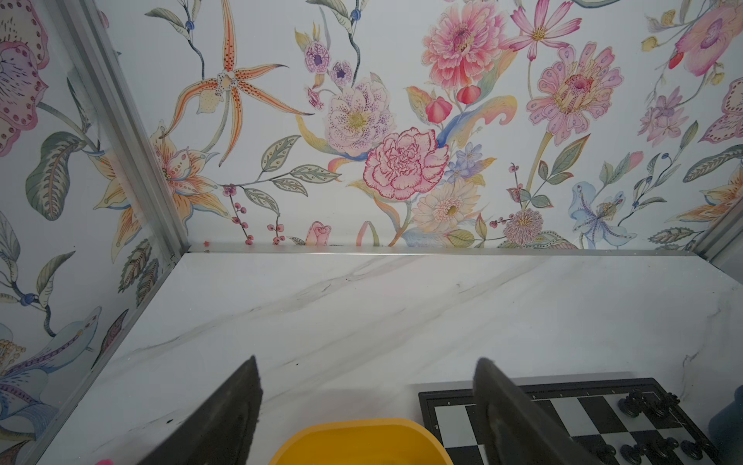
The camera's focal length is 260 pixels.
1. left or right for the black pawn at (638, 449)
right
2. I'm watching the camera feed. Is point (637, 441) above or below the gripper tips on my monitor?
Below
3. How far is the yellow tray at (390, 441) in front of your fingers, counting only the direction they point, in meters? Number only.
0.077
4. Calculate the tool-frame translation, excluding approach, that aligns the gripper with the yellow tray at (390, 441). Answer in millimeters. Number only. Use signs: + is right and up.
24, -199
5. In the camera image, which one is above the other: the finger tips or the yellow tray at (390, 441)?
The finger tips
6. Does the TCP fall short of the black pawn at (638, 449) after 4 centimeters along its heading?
Yes
